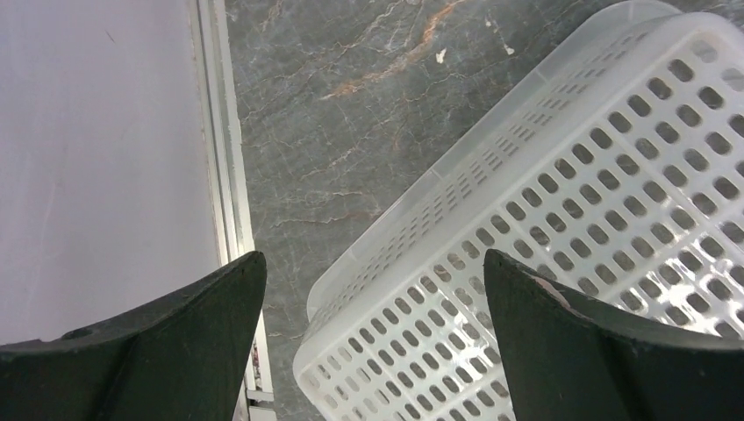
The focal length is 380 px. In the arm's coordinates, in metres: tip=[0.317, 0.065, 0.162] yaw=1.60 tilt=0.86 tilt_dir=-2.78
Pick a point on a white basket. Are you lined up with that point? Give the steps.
White basket: pixel (605, 199)
Going straight down, the gripper lands at: (413, 237)
Offset right in the image ≈ 0.090 m
Offset up in the image ≈ 0.022 m
Image right, in the arm's axes = (cos(yaw), sin(yaw)) = (cos(1.60), sin(1.60)) = (-0.029, 1.000)
Image up, in the arm's axes = (-sin(yaw), cos(yaw)) = (-1.000, -0.029)
Move = offset right × image right + offset up × image up = 0.090 × (-0.029, 1.000) + 0.022 × (-1.000, -0.029) = (-0.025, 0.089) m
New position = tip + move = (0.317, 0.065) + (-0.025, 0.089) = (0.292, 0.154) m
Length of the move = √((-0.025)² + 0.089²) = 0.092 m
Lined up (within 0.02 m)? 0.092 ≥ 0.02, so no
